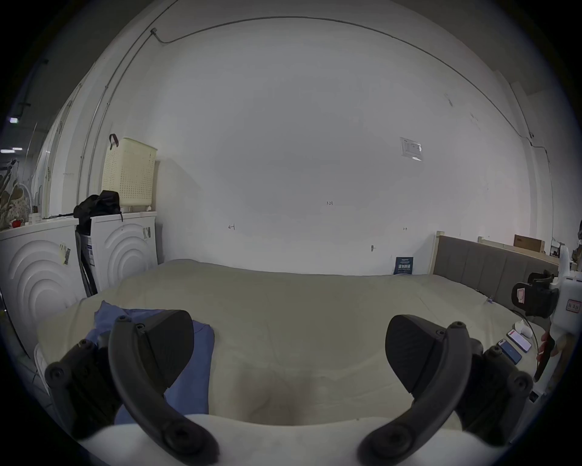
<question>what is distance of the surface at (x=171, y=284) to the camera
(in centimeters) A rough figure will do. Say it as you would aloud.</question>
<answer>Sixty-nine centimetres</answer>
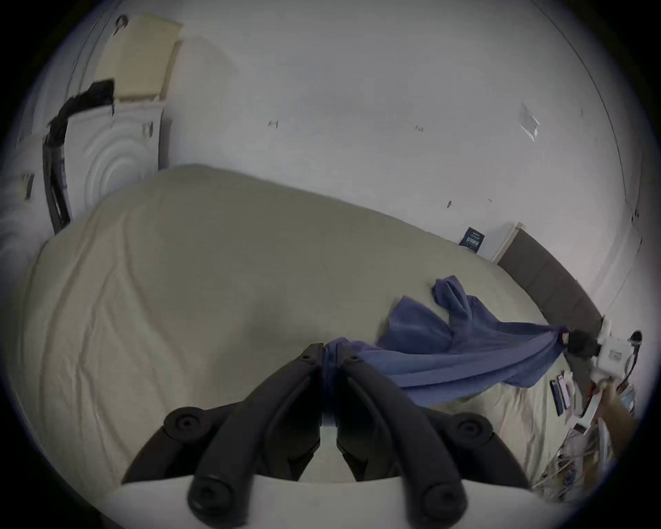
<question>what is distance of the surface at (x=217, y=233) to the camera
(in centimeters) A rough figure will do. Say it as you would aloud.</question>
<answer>Thirty-eight centimetres</answer>
